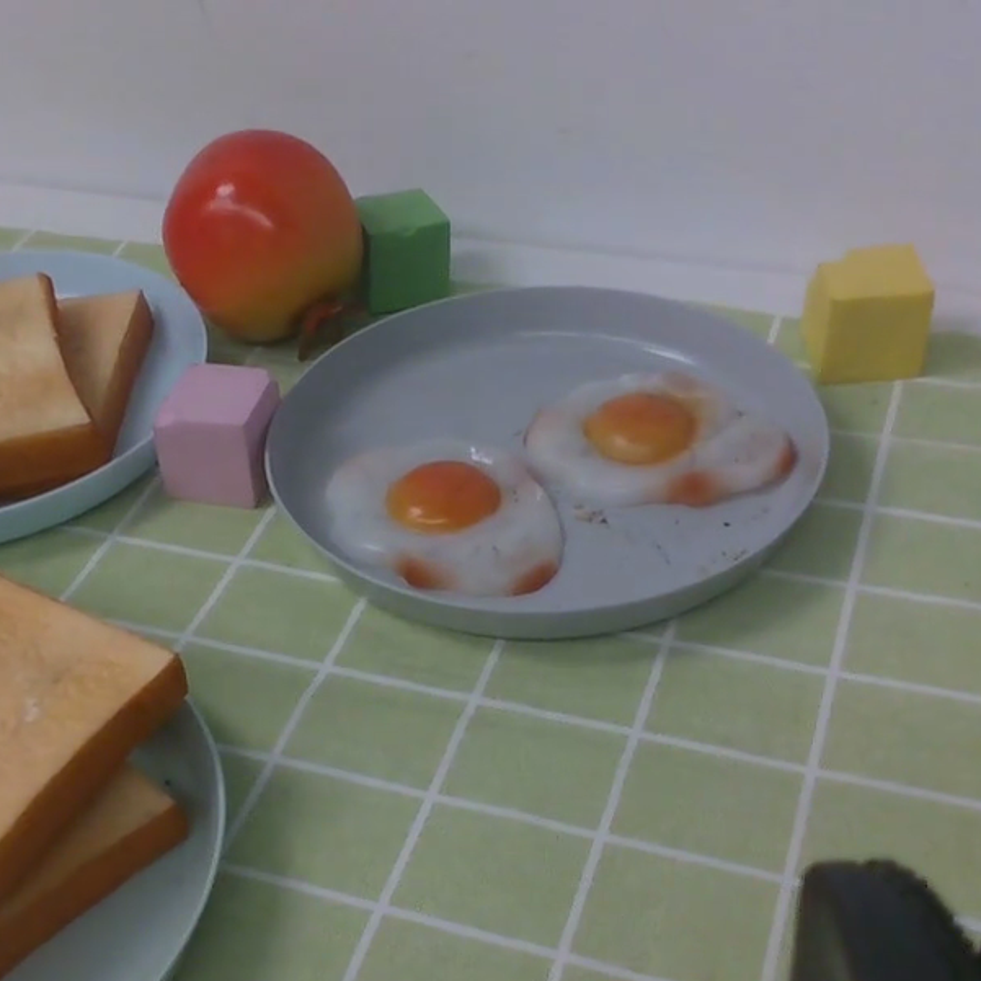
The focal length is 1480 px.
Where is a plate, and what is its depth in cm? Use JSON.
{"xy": [448, 372], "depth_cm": 55.9}
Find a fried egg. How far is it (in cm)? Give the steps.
Position in the image: (441, 508)
Endpoints: (324, 505), (560, 527)
Size in pixels = √((560 - 324)² + (527 - 505)²) = 237 px
Actual size ≈ 7.9 cm
Depth = focal length × actual size / size in pixels = 1480 × 7.9 / 237 = 49.3 cm
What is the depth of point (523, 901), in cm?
38.1
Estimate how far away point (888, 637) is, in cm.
44.0
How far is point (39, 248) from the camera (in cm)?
67.4
